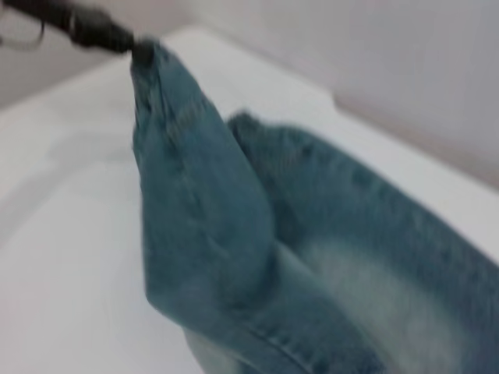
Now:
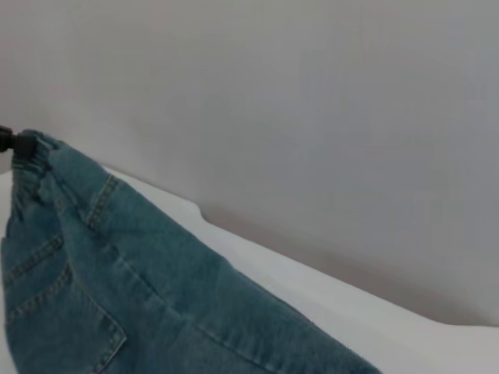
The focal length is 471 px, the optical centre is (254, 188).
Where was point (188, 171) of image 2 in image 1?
[323, 63]
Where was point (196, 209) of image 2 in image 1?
[331, 99]
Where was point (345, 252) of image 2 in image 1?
[488, 157]
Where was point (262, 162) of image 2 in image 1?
[408, 58]
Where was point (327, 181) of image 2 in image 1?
[482, 83]
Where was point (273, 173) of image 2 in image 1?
[419, 70]
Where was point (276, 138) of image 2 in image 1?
[430, 33]
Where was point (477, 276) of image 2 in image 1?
out of view
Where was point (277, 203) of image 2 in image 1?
[419, 102]
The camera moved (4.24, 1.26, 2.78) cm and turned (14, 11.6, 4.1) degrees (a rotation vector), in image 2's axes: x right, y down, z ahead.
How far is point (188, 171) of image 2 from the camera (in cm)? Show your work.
Same point in image 1: (323, 63)
Lens distortion: small
With the camera's turn undone = (323, 63) rotated by (-14, -11.6, -4.1) degrees = (221, 181)
Shift in x = 221 - 188 = 33 px
Pixels from centre = 221 - 254 = -33 px
Depth = (focal length * move right - pixels from centre * move ahead) / shift = (471 * 4.24 - (-33) * 2.78) / 33 = (1997.04 - (-91.74)) / 33 = 2088.78 / 33 = 63.3 cm
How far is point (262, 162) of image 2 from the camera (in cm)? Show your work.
Same point in image 1: (408, 58)
Lens distortion: small
With the camera's turn undone = (408, 58) rotated by (-14, -11.6, -4.1) degrees = (299, 173)
Shift in x = 299 - 262 = 37 px
Pixels from centre = 299 - 254 = 45 px
Depth = (focal length * move right - pixels from centre * move ahead) / shift = (471 * 4.24 - 45 * 2.78) / 37 = (1997.04 - 125.1) / 37 = 1871.94 / 37 = 50.6 cm
